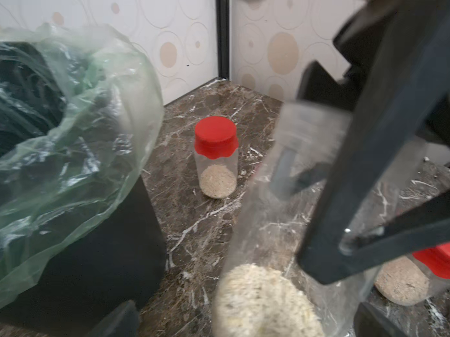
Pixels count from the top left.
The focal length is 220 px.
range to the jar at x=214, y=129 - 333 millimetres.
left or right from the fingertips to the jar at x=214, y=129 - Left.
wrist-cam vertical offset from the gripper axis to the jar at x=214, y=129 - 14 millimetres up.
